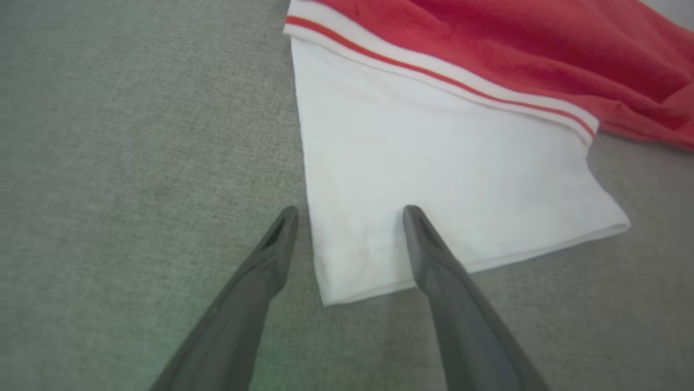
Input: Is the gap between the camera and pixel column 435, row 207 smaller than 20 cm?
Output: yes
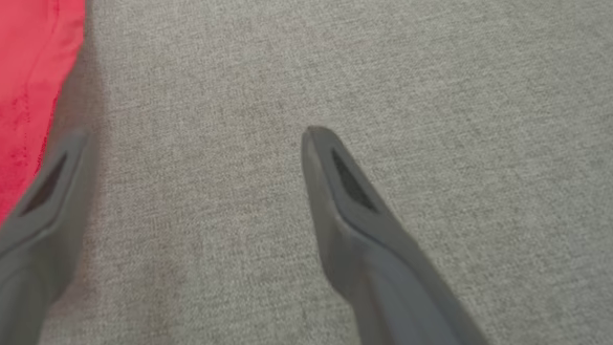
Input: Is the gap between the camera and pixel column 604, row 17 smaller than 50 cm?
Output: yes
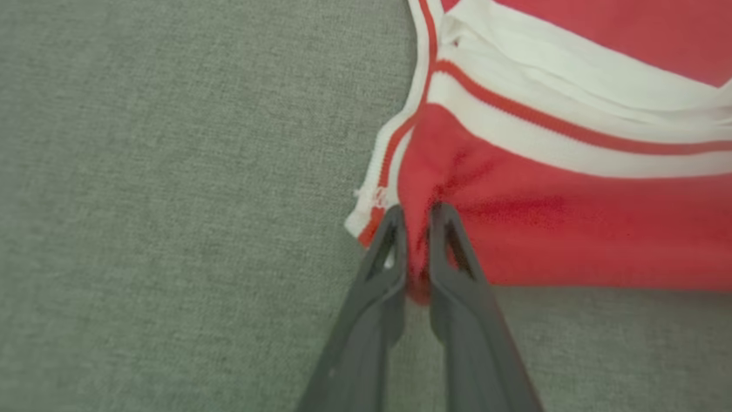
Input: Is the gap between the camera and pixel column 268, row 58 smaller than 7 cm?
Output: no
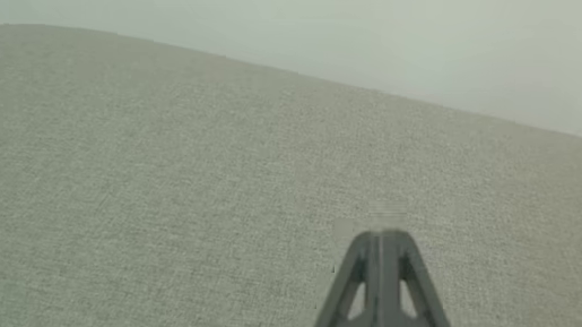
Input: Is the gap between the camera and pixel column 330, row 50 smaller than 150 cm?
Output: yes
